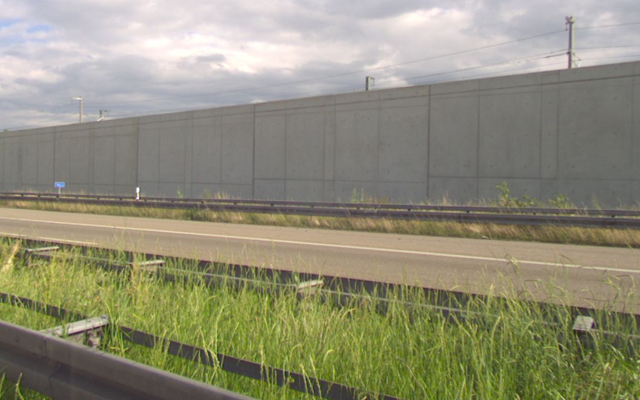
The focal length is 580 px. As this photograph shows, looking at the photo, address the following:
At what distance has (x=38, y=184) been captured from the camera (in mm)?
43762

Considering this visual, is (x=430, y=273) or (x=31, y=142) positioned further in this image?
(x=31, y=142)

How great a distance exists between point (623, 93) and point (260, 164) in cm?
1681

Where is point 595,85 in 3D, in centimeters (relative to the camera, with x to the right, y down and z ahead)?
(999, -411, 2240)

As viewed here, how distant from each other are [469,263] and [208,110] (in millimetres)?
23965

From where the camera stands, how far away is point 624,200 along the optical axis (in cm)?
2200

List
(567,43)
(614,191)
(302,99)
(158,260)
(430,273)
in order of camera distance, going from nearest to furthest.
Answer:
(430,273), (158,260), (614,191), (302,99), (567,43)

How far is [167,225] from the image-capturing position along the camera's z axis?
22.7m

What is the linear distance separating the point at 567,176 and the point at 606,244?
276 inches

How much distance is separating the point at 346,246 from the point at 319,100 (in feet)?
49.4

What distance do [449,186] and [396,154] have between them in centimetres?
282

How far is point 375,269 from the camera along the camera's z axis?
1088 centimetres

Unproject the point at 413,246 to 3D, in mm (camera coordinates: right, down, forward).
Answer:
(2319, 1135, 15180)

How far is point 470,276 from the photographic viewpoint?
34.0 ft

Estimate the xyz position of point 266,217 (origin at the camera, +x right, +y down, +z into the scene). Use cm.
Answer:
(-218, 69, 2362)

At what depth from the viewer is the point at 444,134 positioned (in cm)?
2559

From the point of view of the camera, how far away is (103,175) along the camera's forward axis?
39.0 meters

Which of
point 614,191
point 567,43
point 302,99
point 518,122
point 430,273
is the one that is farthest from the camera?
point 567,43

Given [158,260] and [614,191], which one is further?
[614,191]

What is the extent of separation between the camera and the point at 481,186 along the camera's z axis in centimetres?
2478

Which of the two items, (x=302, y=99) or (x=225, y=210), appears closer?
(x=225, y=210)

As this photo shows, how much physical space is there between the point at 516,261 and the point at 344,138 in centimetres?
1651

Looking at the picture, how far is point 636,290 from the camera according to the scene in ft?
30.4
